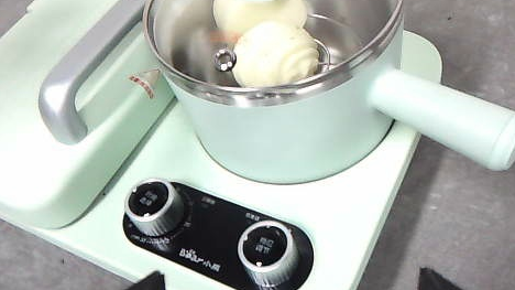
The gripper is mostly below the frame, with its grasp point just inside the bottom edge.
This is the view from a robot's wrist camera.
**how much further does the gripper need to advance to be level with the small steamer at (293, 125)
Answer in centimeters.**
Looks like 16.5 cm.

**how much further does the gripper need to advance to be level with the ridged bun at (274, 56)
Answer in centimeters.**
Looks like 21.0 cm.

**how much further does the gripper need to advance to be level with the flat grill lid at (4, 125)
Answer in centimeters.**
Looks like 23.8 cm.

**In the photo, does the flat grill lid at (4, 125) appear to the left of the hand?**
yes

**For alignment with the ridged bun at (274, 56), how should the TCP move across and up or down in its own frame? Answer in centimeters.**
The alignment correction needed for the ridged bun at (274, 56) in the gripper's frame is 1.0 cm left and 2.4 cm up.

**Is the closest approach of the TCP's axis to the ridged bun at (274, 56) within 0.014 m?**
no

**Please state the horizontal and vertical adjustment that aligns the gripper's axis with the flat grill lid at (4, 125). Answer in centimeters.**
Move the gripper 20.3 cm left and 2.8 cm down.

